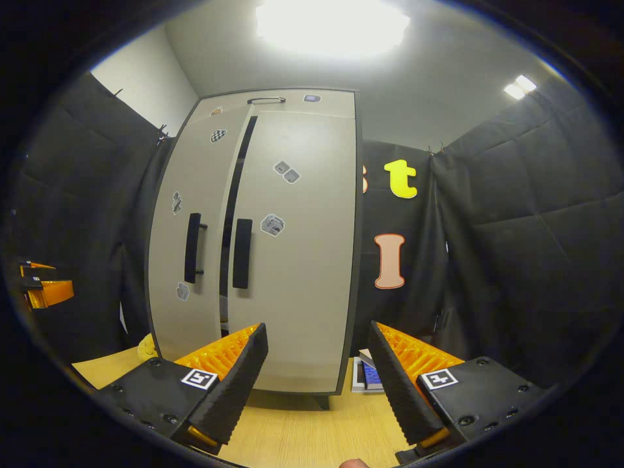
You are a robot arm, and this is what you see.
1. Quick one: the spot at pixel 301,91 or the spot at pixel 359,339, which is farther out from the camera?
Of the two, the spot at pixel 359,339 and the spot at pixel 301,91, the farther is the spot at pixel 359,339.
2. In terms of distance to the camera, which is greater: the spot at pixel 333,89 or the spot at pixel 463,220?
Of the spot at pixel 333,89 and the spot at pixel 463,220, the more remote from the camera is the spot at pixel 463,220.
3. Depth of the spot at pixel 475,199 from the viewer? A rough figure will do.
The spot at pixel 475,199 sits 69 cm from the camera.
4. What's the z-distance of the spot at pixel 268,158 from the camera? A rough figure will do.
The spot at pixel 268,158 sits 42 cm from the camera.
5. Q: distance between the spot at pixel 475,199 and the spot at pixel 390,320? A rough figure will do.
Measured point to point, the spot at pixel 475,199 and the spot at pixel 390,320 are 81 cm apart.
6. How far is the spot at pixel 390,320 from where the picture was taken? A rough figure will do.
The camera is separated from the spot at pixel 390,320 by 97 cm.
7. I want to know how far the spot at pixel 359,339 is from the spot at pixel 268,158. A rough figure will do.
The spot at pixel 359,339 and the spot at pixel 268,158 are 106 cm apart.
